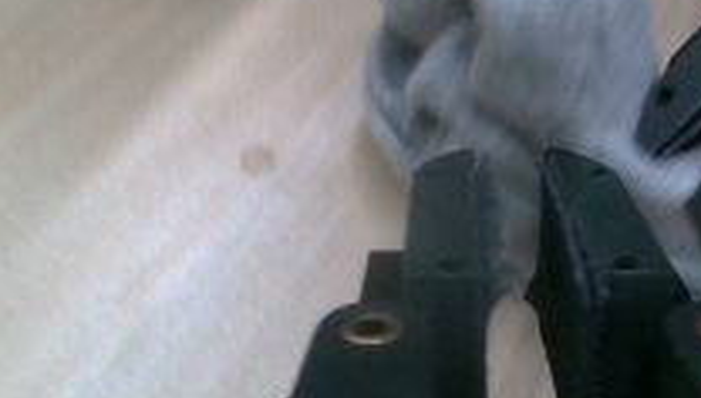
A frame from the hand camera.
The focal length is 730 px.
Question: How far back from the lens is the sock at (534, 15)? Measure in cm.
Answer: 8.9

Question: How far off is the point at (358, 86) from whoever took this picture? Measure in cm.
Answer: 14.5

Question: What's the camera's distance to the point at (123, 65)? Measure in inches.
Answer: 5.5

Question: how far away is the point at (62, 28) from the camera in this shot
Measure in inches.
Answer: 5.5

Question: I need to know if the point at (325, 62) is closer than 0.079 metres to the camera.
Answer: No

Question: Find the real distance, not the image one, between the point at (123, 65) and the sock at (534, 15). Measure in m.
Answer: 0.081

